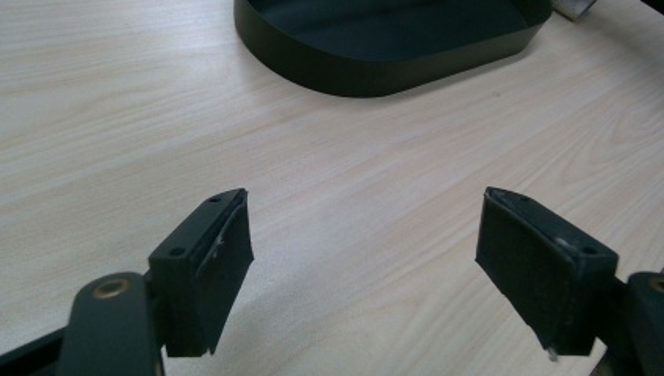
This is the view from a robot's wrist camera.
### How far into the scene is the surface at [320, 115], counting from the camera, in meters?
0.206 meters

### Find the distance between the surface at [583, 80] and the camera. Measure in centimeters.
30.4 centimeters

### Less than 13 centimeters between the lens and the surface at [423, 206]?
No

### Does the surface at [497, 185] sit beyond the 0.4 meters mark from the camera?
No

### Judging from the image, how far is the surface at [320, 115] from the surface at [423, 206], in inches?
3.2 inches

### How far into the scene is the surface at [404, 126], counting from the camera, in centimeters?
21.8 centimeters

